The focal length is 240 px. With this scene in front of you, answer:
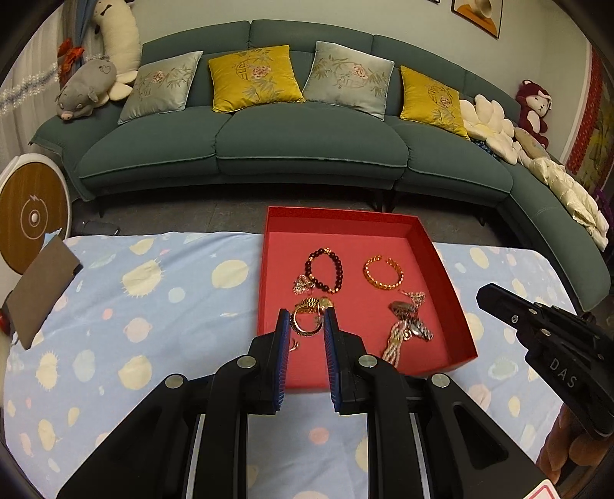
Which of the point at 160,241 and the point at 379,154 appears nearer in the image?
the point at 160,241

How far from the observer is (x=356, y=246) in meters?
0.364

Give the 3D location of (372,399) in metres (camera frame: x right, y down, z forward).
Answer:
(0.020, 0.044, 0.063)

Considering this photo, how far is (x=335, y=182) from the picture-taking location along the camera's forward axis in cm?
87.8

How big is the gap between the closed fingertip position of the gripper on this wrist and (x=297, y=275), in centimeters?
18.6

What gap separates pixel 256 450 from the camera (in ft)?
0.562

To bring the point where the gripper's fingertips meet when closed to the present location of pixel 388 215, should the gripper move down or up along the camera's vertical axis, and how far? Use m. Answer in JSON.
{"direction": "up", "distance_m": 0.102}

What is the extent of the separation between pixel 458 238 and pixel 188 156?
49.44 inches

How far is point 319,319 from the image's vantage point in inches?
10.95

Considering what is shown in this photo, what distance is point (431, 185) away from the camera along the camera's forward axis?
86.5cm

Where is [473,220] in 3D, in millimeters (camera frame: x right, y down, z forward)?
(993, -226, 1170)

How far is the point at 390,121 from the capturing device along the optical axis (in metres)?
0.963

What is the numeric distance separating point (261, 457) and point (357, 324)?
18.9 cm

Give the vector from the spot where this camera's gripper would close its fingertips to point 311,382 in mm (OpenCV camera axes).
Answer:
(3, 96, 96)

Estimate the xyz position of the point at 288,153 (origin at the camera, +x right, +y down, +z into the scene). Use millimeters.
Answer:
(-69, -348, 739)

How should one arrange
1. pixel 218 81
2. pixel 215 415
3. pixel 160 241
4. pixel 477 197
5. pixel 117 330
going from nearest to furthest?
pixel 215 415, pixel 117 330, pixel 160 241, pixel 218 81, pixel 477 197

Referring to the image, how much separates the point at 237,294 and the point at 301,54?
130.7 centimetres

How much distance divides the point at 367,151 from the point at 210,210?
70.0cm

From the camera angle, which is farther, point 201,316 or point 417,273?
point 417,273

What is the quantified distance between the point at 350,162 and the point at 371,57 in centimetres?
71.4

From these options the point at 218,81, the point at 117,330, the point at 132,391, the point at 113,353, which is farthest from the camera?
the point at 218,81

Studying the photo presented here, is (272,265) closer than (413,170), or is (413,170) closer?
(272,265)

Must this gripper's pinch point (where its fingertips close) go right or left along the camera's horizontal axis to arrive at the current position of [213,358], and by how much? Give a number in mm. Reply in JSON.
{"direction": "left", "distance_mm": 104}

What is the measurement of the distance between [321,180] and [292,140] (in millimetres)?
195

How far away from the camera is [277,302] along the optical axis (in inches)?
11.26

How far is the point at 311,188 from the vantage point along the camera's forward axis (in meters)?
1.143

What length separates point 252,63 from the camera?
32.25 inches
